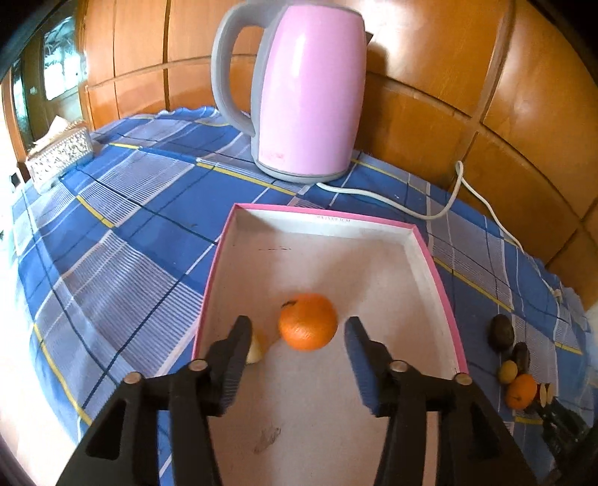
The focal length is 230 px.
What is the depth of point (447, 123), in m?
0.284
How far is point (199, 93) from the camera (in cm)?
43.8
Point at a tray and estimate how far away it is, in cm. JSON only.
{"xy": [298, 424], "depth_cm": 11.9}
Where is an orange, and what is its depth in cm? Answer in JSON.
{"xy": [308, 323], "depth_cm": 13.4}
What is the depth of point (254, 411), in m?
0.121
